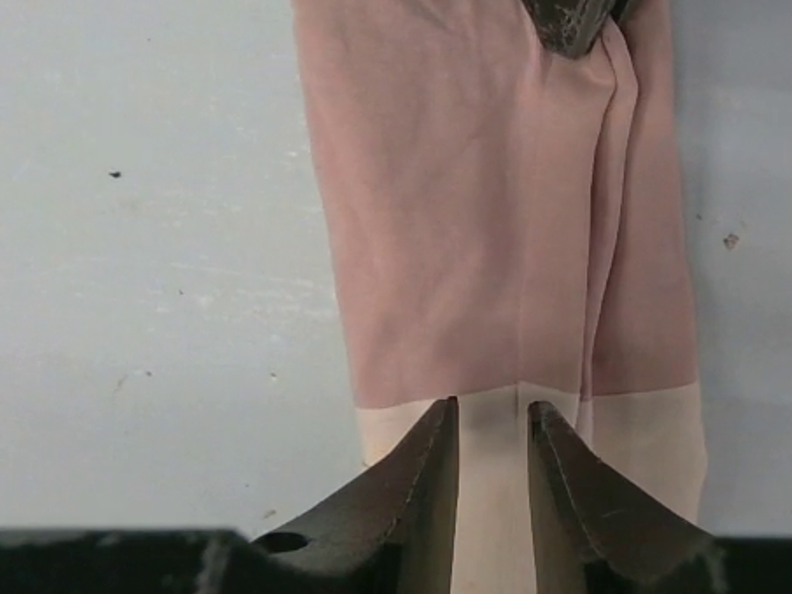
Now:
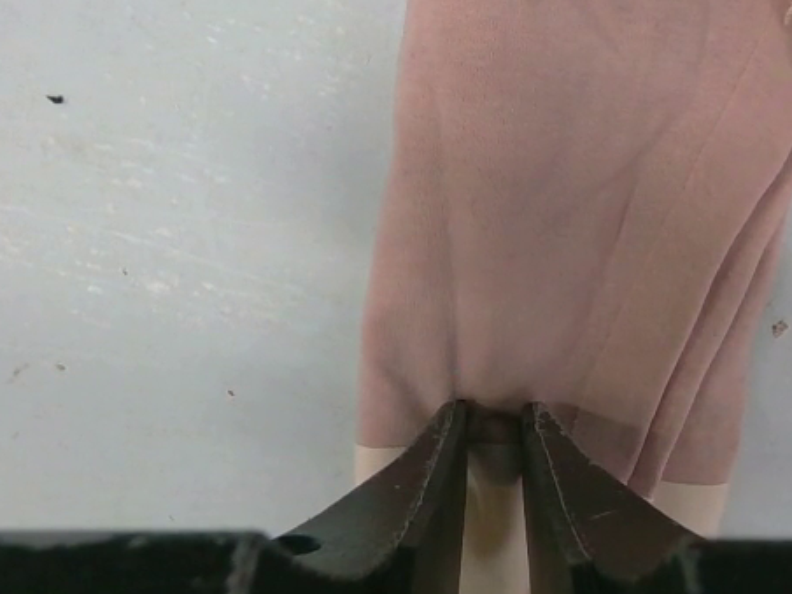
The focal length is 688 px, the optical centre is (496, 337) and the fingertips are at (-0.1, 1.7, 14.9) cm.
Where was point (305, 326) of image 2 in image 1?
[318, 311]
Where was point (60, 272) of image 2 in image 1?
[137, 300]
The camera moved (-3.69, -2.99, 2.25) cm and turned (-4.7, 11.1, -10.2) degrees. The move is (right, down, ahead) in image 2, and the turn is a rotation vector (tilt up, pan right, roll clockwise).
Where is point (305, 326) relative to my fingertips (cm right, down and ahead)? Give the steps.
Match in image 1: (318, 311)
Lens distortion: small
Corrected for the turn = (318, 311) rotated by (4.7, -11.1, 10.2) degrees = (178, 204)
Disparity in x = 178 − 305 = -127 px
Pixels from centre = 178 − 496 = -318 px
Depth = (focal length × move right − pixels from centre × move ahead) ÷ disparity = (688 × (-3.69) − (-318) × 2.25) ÷ (-127) = (-2538.72 − (-715.5)) ÷ (-127) = -1823.22 ÷ (-127) = 14.4 cm
Right of the camera = (x − centre x) × depth ÷ focal length = (305 − 496) × 14.4 ÷ 688 = -4.0 cm
Down from the camera = (y − centre y) × depth ÷ focal length = (326 − 337) × 14.4 ÷ 688 = -0.2 cm
From the fingertips = (right, down, depth) − fingertips = (-4.0, -0.2, 14.4) − (-0.1, 1.7, 14.9) = (-3.9, -1.9, -0.5) cm
Between the fingers? maybe
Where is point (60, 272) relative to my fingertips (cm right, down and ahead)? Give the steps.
Match in image 1: (137, 300)
Lens distortion: small
Corrected for the turn = (137, 300) rotated by (4.7, -11.1, 10.2) degrees = (-40, 149)
Disparity in y = 149 − 272 = -123 px
Pixels from centre = 149 − 337 = -188 px
Depth = (focal length × move down − pixels from centre × move ahead) ÷ disparity = (688 × (-2.99) − (-188) × 2.25) ÷ (-123) = (-2057.12 − (-423)) ÷ (-123) = -1634.12 ÷ (-123) = 13.3 cm
Right of the camera ≈ -8.6 cm
Down from the camera ≈ -1.3 cm
From the fingertips = (right, down, depth) − fingertips = (-8.6, -1.3, 13.3) − (-0.1, 1.7, 14.9) = (-8.5, -3.0, -1.6) cm
Between the fingers? no
